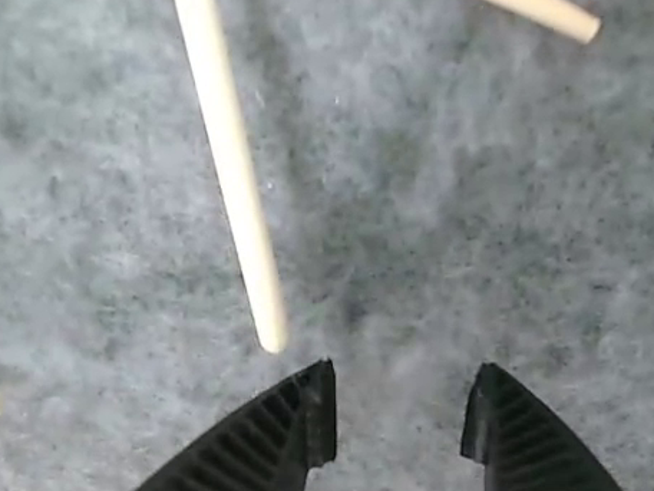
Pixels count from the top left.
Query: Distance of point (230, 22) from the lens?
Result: 11.1 cm.
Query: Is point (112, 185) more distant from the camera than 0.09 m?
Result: Yes.
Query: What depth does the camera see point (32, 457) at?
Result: 14.5 cm.
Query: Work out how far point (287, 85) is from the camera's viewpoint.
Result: 11.3 cm.
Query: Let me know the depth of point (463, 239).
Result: 11.7 cm.
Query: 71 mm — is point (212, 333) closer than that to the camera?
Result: No.
